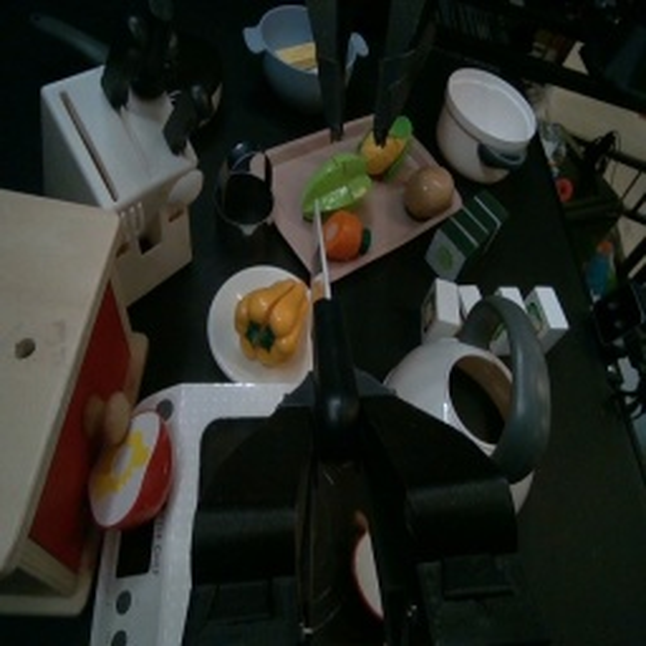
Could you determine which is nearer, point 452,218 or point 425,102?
point 452,218

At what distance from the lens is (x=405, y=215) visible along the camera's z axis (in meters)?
0.429

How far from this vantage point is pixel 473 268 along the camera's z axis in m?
0.418

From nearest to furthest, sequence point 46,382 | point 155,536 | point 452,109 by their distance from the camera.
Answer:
point 46,382 → point 155,536 → point 452,109

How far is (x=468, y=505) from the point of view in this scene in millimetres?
72

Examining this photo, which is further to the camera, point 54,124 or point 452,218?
point 452,218

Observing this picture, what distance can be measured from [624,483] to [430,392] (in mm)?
221

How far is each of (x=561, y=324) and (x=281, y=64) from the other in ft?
1.143

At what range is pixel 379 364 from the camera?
1.129ft

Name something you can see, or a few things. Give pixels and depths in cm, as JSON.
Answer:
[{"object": "wooden box", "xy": [51, 354], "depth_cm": 18.2}, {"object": "blue bowl", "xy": [293, 39], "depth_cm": 49.5}, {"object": "white holder", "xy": [112, 152], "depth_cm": 23.7}, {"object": "white bowl", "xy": [480, 114], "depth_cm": 46.3}]

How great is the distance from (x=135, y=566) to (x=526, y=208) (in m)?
0.488

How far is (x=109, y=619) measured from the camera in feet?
0.690

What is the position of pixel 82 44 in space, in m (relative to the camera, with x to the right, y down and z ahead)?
(-0.250, -0.220, 0.405)

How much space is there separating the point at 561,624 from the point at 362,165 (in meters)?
0.331

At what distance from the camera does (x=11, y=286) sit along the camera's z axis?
19.3cm

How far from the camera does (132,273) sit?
0.976 ft

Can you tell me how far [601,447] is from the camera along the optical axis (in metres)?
0.352

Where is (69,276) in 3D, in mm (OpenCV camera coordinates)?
(-131, -20, 201)
